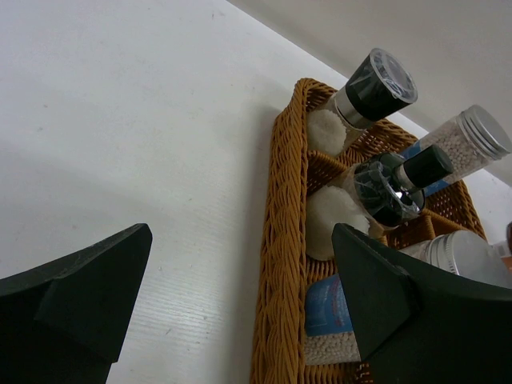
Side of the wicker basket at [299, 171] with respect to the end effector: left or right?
right
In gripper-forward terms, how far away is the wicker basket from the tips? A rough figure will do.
around 11cm
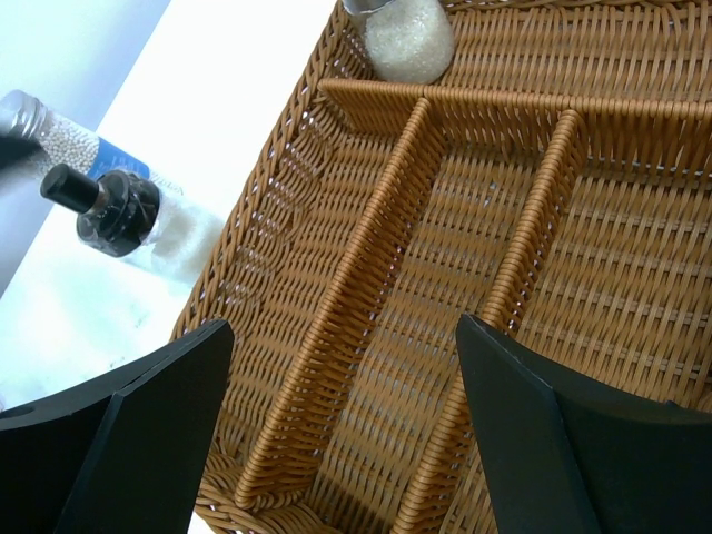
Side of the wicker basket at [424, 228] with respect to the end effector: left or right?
right
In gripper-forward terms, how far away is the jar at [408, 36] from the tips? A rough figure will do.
around 22cm
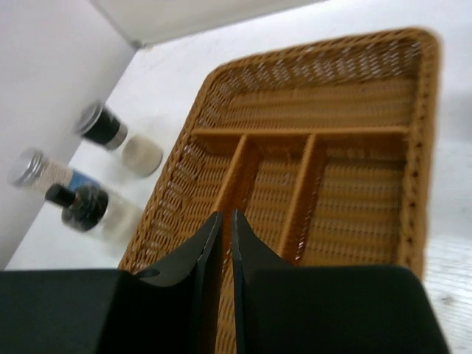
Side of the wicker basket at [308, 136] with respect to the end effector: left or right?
right
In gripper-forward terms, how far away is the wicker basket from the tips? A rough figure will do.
around 14cm
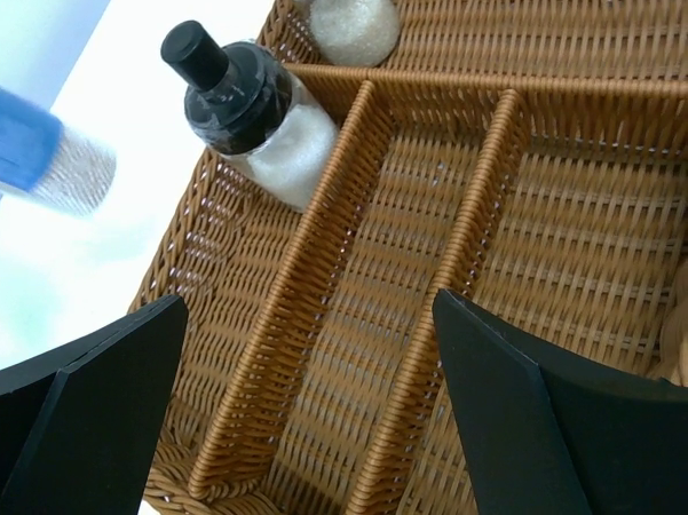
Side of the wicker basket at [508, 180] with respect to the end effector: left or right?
right
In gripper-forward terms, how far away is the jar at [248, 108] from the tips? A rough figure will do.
around 12cm
